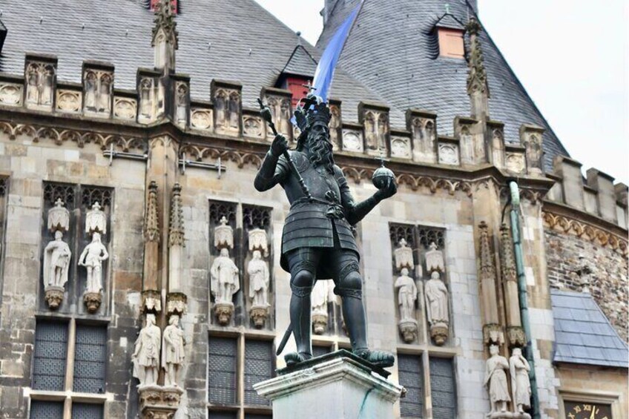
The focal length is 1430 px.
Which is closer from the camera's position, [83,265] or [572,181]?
[83,265]

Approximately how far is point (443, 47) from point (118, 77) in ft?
23.3

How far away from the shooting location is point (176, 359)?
1909 centimetres

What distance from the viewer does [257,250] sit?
20.5m

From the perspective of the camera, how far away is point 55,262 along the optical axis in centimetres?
1948

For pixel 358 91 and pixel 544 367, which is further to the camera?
pixel 358 91

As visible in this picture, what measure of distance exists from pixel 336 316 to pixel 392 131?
338cm

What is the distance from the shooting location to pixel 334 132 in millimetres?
22094

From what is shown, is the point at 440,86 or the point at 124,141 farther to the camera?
the point at 440,86

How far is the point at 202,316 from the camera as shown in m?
19.9

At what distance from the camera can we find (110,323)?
1947 centimetres

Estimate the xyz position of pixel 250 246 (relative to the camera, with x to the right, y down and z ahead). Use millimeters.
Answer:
(-923, 533, 20562)

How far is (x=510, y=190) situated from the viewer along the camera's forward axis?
22.4 meters

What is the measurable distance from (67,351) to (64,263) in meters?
1.22

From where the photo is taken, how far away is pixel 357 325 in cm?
1065

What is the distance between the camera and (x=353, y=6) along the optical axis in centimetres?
2966

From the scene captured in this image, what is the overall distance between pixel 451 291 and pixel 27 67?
7.07 m

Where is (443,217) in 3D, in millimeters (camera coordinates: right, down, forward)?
(1982, 126, 22016)

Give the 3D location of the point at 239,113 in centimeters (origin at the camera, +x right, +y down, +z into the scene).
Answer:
(-113, -146, 2158)

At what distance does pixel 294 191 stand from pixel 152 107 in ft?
34.5

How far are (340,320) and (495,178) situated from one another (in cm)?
364
